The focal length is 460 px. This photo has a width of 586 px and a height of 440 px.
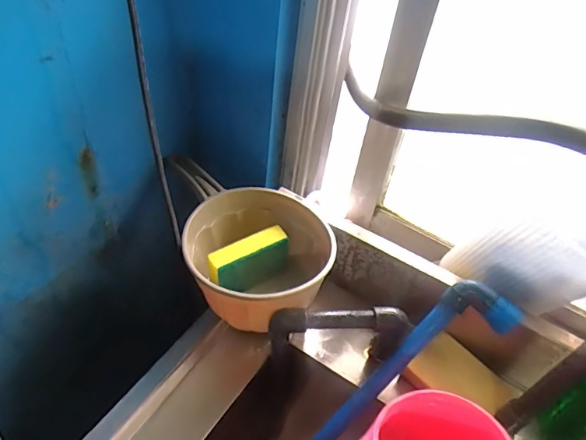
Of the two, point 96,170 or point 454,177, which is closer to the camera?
point 96,170

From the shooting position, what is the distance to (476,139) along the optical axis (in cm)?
63.8

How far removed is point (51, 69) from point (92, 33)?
53 millimetres

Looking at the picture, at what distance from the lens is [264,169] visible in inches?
24.61

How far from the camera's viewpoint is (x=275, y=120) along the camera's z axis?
574mm

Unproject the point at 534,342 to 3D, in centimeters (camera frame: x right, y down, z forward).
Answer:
(26.8, 13.6, 51.0)

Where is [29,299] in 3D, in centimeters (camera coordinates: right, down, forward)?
(-32.2, 9.7, 55.3)

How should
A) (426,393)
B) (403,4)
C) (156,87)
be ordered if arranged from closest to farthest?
(426,393) < (403,4) < (156,87)

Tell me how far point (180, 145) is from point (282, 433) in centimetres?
51.4

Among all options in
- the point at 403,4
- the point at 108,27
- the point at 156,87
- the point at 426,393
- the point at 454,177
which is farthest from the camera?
the point at 454,177

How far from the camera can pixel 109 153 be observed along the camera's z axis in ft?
1.764

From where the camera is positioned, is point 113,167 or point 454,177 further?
point 454,177

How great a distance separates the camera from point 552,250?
43.4 cm

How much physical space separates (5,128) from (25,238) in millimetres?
135

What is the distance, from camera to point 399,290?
573 mm

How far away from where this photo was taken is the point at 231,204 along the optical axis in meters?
0.589

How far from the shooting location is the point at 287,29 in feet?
1.618

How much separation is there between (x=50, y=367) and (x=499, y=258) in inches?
24.69

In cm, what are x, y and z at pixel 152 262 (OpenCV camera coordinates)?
(-22.7, 6.8, 73.8)

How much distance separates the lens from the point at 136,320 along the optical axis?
0.778 m

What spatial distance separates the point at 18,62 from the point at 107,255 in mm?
299

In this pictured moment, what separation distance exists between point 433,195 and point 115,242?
0.462m

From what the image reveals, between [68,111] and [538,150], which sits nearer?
[68,111]
